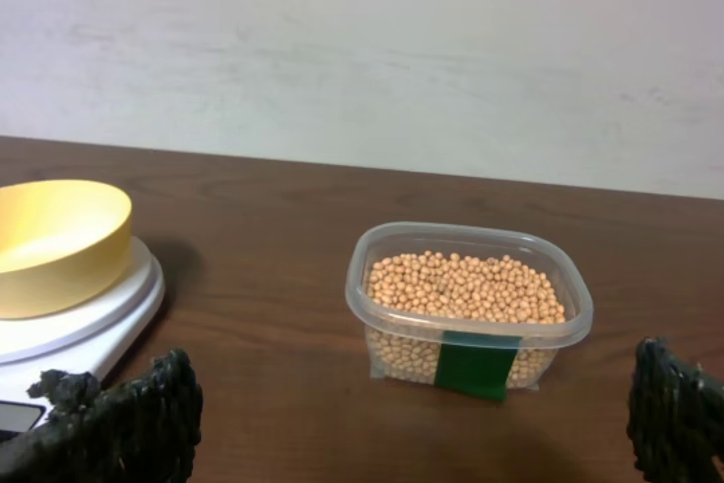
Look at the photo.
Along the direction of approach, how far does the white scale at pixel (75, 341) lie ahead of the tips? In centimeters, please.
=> 14.8 centimeters
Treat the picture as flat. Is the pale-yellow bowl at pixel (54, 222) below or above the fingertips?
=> Above
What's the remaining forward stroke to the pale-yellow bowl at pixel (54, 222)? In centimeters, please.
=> 22.6 centimeters
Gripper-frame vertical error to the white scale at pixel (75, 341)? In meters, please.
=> 0.101 meters down
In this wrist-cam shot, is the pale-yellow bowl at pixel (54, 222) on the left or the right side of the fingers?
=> Left
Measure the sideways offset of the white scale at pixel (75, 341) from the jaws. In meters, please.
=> 0.210 meters left
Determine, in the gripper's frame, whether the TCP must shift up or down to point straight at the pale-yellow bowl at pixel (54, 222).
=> Down
